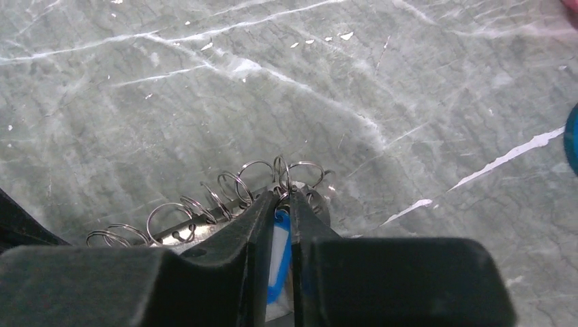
1. Between the spot at pixel 512,117 and the spot at pixel 264,237, which is nearer the lens? Format: JSON
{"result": "spot at pixel 264,237"}
2. What's the range from the camera to the spot at pixel 10,120 (m)? Format: JSON
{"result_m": 0.179}
3. In this picture, how far from the camera is the spot at pixel 84,101 (m)? Format: JSON
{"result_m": 0.176}
4. How far would I have to move to get from the spot at pixel 290,80 to the spot at pixel 217,195 in a straight line (m)? Format: JSON
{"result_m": 0.076}
5. Looking at this photo, what's the depth of the spot at pixel 561,116 (m)? Format: JSON
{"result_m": 0.152}
6. the depth at the spot at pixel 217,195 (m)? Format: JSON
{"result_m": 0.162}
7. What's the z-distance of the spot at pixel 290,80 from the camera (m)? Format: JSON
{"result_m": 0.167}
